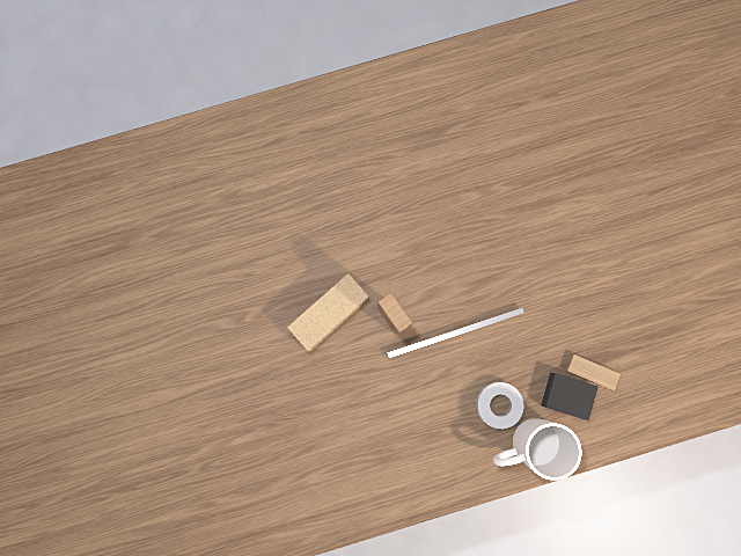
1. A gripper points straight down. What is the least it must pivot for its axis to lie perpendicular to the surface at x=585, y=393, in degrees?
0
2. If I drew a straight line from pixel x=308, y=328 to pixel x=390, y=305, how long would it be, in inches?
5.9
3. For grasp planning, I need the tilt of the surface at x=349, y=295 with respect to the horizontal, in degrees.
0
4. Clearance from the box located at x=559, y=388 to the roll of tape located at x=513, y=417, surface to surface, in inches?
1.2
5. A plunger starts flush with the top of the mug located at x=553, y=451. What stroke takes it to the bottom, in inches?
3.6
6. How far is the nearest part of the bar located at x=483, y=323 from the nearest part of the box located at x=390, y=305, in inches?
0.8
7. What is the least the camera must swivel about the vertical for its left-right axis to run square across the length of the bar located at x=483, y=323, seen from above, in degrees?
75
